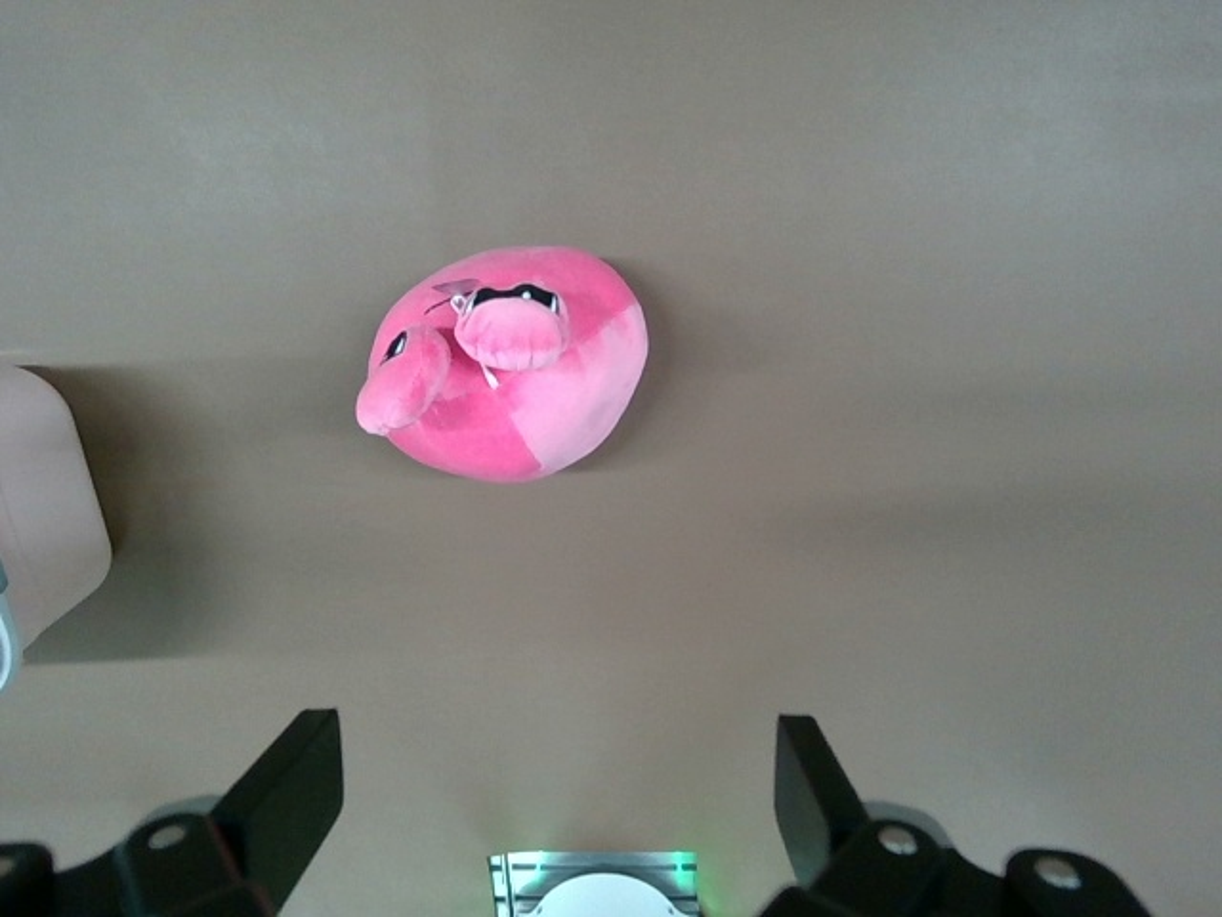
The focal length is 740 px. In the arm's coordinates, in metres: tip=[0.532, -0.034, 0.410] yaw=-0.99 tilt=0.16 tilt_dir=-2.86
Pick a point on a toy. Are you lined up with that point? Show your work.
Toy: pixel (518, 373)
Going straight down, the gripper lands at: (617, 420)
Gap right in the picture: about -0.052 m
Gap up in the picture: about 0.040 m
Picture right, in the arm's axes = (cos(yaw), sin(yaw)) = (cos(-0.99), sin(-0.99)) = (0.549, -0.836)
Picture up, in the arm's axes = (-sin(yaw), cos(yaw)) = (0.836, 0.549)
Move = gap right * picture right + gap up * picture up = -0.052 * (0.549, -0.836) + 0.040 * (0.836, 0.549) = (0.005, 0.065) m
Target = tip + move = (0.532, -0.034) + (0.005, 0.065) = (0.537, 0.031) m
Distance to move = sqrt(0.005^2 + 0.065^2) = 0.065 m
Lined up (within 0.02 m)? 0.065 >= 0.02, so no
